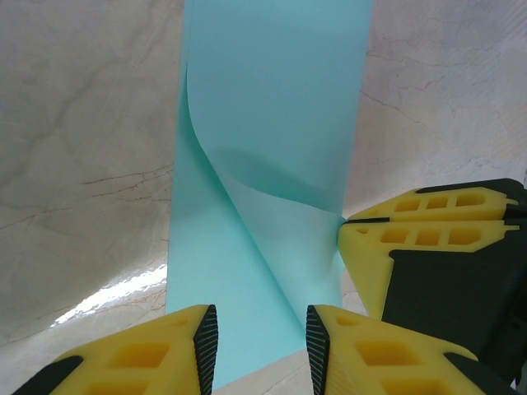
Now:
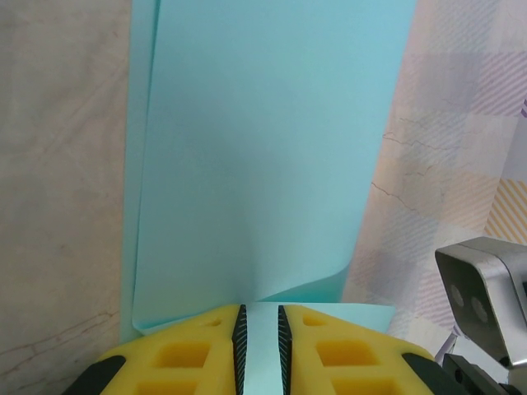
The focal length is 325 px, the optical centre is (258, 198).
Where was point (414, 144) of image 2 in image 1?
[405, 61]
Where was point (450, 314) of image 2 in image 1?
hidden
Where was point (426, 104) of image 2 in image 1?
[412, 25]
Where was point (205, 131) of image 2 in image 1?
[220, 52]
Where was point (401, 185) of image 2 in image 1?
[398, 98]
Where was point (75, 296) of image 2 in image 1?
[159, 149]
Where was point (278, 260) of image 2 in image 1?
[289, 150]
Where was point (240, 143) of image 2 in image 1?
[244, 61]
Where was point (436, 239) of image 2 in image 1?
[456, 156]
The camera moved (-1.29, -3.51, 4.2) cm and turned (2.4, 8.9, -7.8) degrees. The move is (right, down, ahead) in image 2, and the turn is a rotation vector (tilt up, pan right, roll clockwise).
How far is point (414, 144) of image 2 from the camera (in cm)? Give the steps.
In image 1: (405, 61)
Lens distortion: small
Corrected for the turn = (405, 61) rotated by (-2.4, -8.9, 7.8) degrees = (361, 100)
Shift in x = 361 - 414 = -53 px
Pixels from centre = 361 - 258 = 103 px
Depth = (focal length × move right - pixels from centre × move ahead) / shift = (325 × (-1.29) - 103 × 4.2) / (-53) = (-419.25 - 432.6) / (-53) = -851.85 / (-53) = 16.1 cm
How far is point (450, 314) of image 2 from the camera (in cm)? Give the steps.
In image 1: hidden, so can't triangulate
Depth by eye ≈ 40.3 cm
